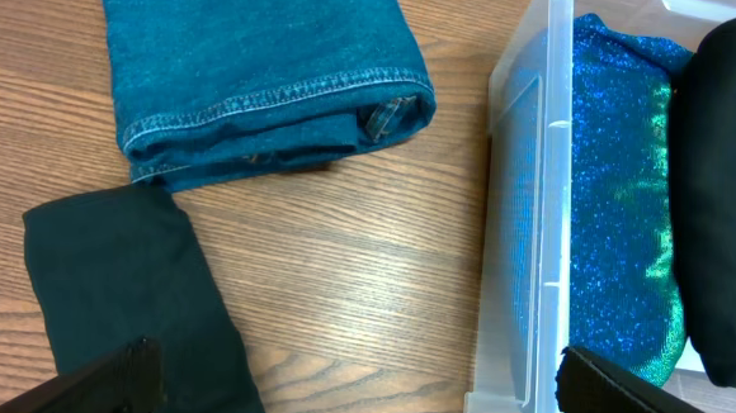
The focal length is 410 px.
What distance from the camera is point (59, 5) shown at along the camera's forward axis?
330 millimetres

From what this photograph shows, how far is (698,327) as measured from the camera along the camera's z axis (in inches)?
10.35

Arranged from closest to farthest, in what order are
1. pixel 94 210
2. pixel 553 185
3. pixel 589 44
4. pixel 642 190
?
pixel 553 185, pixel 94 210, pixel 642 190, pixel 589 44

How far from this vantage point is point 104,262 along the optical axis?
250mm

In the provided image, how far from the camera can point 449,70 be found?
14.33 inches

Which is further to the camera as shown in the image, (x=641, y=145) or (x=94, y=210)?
(x=641, y=145)

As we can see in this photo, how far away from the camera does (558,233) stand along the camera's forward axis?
0.18 metres

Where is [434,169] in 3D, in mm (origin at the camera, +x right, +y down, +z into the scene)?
(53, -30, 336)

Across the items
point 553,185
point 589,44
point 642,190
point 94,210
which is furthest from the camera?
point 589,44

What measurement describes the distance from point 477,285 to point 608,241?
3.68 inches

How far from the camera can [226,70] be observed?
0.881ft

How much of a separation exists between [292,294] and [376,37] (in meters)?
0.19

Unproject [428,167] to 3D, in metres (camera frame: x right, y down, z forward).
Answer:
(0.048, -0.031, 0.335)

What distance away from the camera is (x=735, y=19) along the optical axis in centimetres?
28.7

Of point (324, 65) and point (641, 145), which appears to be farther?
point (641, 145)

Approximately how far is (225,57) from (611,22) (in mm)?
281

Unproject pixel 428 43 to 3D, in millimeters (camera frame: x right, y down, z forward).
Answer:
(53, -144, 369)

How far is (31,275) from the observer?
24.2 cm

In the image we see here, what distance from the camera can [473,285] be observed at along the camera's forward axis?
31.3 centimetres

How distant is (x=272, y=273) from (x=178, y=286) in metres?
0.06

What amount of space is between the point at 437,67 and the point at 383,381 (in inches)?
10.26

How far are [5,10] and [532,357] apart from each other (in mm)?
447

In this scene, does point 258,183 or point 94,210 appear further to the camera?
point 258,183
